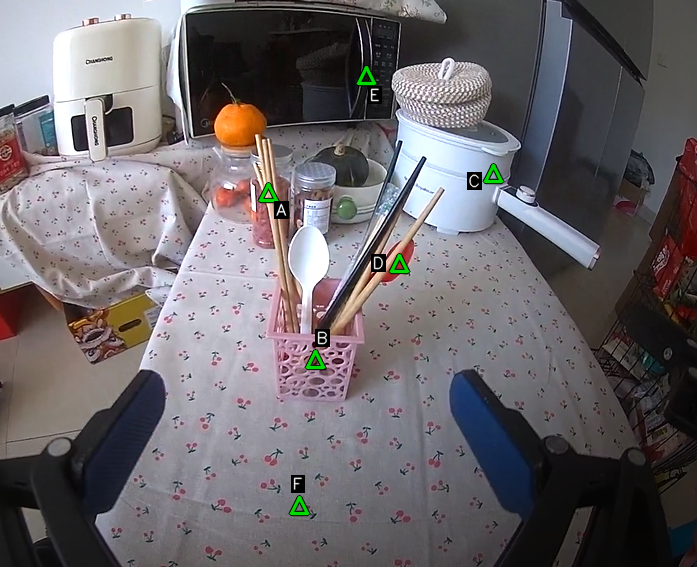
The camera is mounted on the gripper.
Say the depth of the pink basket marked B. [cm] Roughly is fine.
28 cm

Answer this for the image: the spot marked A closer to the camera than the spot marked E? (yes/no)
yes

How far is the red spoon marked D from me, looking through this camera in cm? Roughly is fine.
27 cm

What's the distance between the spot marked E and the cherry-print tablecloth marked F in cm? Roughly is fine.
73 cm

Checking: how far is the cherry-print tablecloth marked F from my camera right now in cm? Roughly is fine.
24 cm

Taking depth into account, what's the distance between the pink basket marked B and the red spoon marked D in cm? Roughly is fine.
11 cm

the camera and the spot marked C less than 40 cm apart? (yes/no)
no

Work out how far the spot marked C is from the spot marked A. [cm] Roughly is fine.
40 cm

